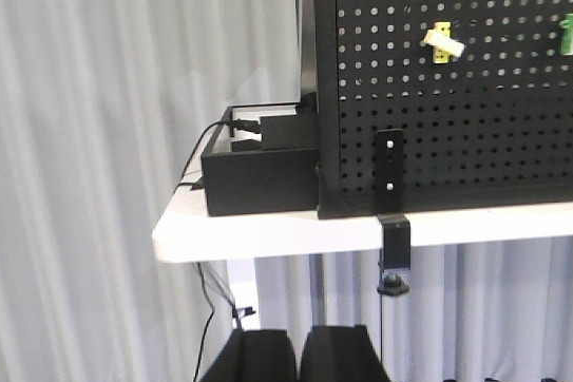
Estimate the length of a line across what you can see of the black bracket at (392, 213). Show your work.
Physical size ≈ 18.2 cm
Opposite edges: (390, 130), (395, 294)
Size in pixels = √((395 - 390)² + (294 - 130)²) = 164 px
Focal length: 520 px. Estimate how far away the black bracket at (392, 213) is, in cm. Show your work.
Distance from the camera = focal length · physical size / size in pixels = 520 · 18.2 / 164 = 57.7 cm
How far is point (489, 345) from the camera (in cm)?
147.7
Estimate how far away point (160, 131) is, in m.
1.237
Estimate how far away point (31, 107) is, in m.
1.214
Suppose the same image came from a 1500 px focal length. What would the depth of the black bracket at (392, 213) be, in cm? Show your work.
Distance from the camera = focal length · physical size / size in pixels = 1500 · 18.2 / 164 = 166.5 cm
